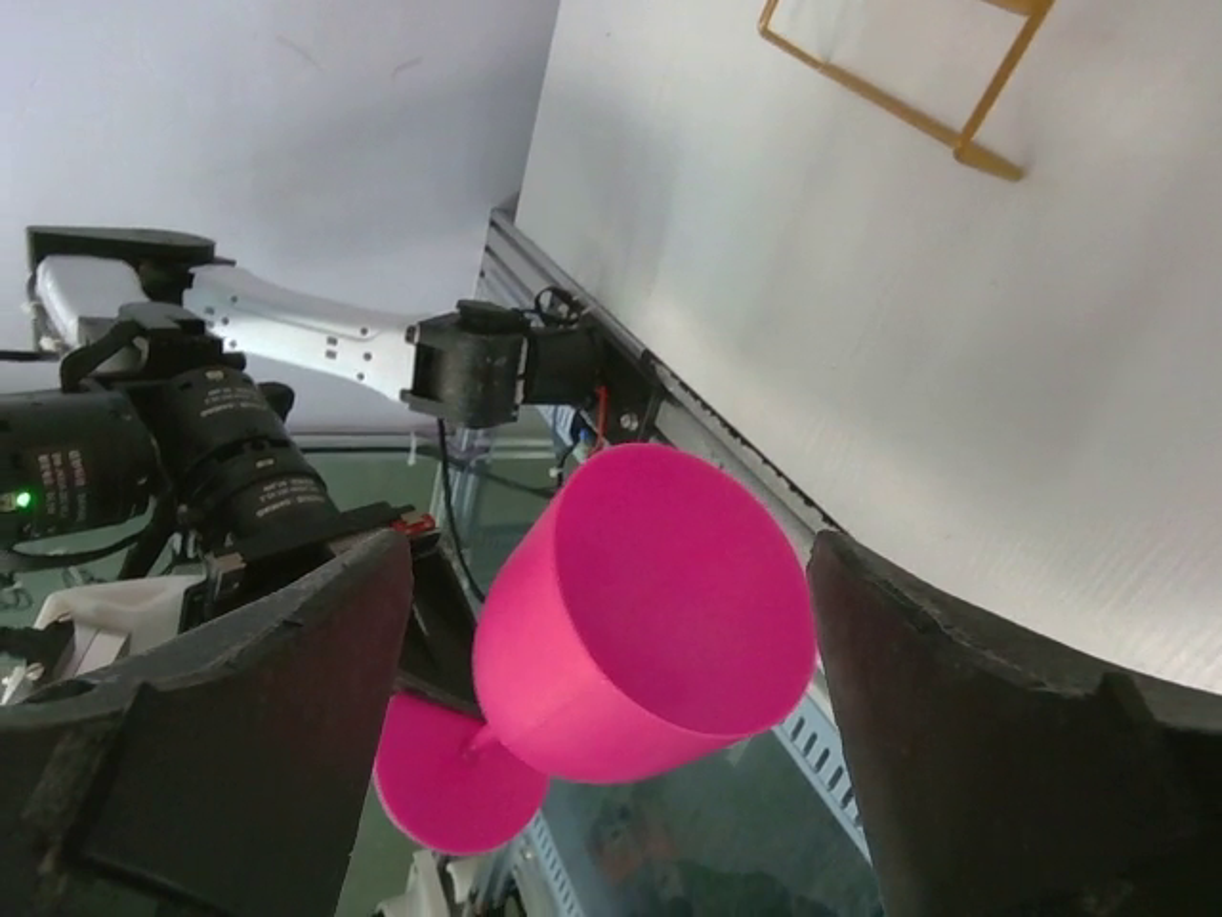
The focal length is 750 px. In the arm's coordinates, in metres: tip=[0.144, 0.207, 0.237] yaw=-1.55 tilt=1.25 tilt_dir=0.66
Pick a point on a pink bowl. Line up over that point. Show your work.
Pink bowl: at (650, 612)
Spot straight below the gripper: (1176, 496)
Offset right in the image ≈ -0.032 m
Offset up in the image ≈ -0.024 m
Image right, in the arm's axes = (cos(yaw), sin(yaw)) = (cos(-1.55), sin(-1.55)) = (0.021, -1.000)
Image up, in the arm's axes = (-sin(yaw), cos(yaw)) = (1.000, 0.021)
Move = offset right × image right + offset up × image up = -0.032 × (0.021, -1.000) + (-0.024) × (1.000, 0.021) = (-0.025, 0.031) m
Goal = tip + move = (0.144, 0.207) + (-0.025, 0.031) = (0.119, 0.238) m
Length of the move = √((-0.025)² + 0.031²) = 0.040 m
Lined up to begin with (within 0.02 m)? 0.040 ≥ 0.02, so no
